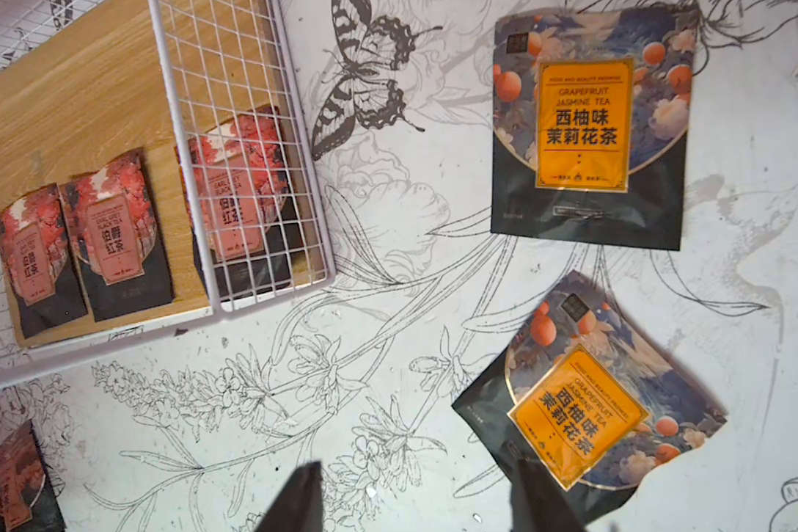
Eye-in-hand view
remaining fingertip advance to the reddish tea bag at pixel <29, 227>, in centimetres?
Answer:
24.7 centimetres
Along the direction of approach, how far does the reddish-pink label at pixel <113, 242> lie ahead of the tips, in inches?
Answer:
8.3 inches
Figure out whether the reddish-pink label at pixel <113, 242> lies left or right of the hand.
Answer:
left
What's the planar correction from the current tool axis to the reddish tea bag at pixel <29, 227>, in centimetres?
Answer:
27.8 centimetres to the left, then 7.8 centimetres down
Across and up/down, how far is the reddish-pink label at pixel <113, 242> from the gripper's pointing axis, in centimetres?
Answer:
19.6 centimetres to the left, then 6.9 centimetres down
